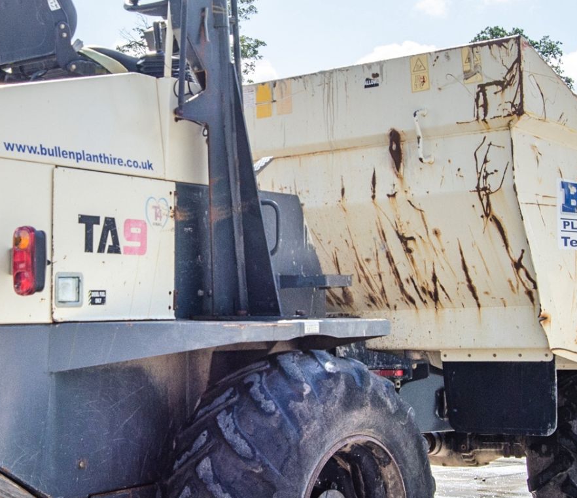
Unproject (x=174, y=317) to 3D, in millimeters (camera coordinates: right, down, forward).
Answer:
(-438, 262, 4618)

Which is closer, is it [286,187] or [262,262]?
[262,262]

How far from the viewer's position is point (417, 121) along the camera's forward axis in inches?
232

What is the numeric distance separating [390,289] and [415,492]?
1561mm

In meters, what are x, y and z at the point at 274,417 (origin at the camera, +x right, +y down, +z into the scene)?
(-0.05, 0.60, 4.30)

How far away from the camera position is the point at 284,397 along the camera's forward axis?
4361mm

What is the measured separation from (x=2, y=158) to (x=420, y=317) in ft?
9.35

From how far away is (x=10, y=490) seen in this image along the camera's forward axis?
13.5 feet

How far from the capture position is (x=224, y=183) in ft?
15.6

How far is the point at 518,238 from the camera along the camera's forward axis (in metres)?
5.75

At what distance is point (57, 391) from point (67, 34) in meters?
1.42

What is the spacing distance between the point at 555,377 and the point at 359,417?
1.89 meters

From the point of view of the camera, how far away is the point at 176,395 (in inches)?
184

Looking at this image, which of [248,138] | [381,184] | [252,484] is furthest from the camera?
[381,184]

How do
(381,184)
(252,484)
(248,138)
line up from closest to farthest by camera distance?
1. (252,484)
2. (248,138)
3. (381,184)

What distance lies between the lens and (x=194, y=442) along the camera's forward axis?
432cm

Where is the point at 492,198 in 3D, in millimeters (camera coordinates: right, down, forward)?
(971, -242, 5701)

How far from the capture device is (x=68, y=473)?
13.8 ft

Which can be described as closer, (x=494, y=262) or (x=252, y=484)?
(x=252, y=484)

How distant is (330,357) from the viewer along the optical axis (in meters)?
4.68

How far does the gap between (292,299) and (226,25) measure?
1.46 m

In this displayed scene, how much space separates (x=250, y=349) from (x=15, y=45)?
1543 millimetres

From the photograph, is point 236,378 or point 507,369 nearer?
point 236,378
